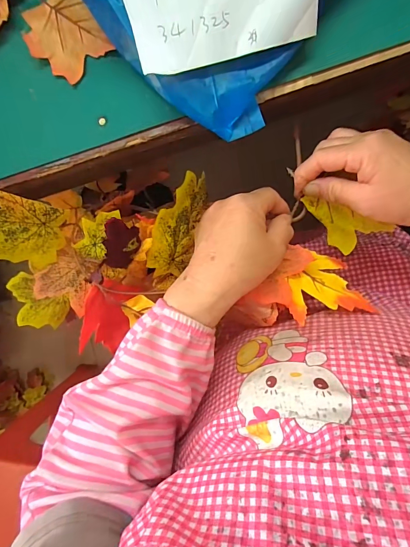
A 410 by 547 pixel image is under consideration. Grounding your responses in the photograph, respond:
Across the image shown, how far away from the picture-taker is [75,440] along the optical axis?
25.4cm

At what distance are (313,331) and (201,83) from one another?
0.223 meters

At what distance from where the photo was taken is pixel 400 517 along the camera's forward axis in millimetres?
134

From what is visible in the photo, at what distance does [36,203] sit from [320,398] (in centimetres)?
28.8

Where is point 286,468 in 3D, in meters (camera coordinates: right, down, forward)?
(0.041, 0.098, 0.166)

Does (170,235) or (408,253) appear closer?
(170,235)

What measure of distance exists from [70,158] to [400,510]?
33.4cm

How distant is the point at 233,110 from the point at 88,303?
0.233 metres

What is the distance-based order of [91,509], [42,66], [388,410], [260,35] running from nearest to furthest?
[388,410], [91,509], [260,35], [42,66]

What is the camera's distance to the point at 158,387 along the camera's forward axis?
25.1cm

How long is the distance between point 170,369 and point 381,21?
12.87 inches

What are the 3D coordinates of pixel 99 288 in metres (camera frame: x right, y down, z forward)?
(-0.114, 0.017, 0.356)

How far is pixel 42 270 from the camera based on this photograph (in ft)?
1.131

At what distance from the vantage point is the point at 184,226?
365 millimetres

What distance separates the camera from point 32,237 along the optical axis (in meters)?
0.328

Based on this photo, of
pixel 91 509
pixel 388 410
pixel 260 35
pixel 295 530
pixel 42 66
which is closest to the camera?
pixel 295 530

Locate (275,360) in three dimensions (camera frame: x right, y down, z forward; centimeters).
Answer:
(5.6, 7.0, 26.7)

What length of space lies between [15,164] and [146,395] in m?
0.244

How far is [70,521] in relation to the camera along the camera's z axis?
0.711ft

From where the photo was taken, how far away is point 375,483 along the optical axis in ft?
0.474

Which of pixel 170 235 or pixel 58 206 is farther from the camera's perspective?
pixel 58 206

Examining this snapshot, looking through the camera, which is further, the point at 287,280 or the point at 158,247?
the point at 158,247

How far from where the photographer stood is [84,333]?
0.356 m
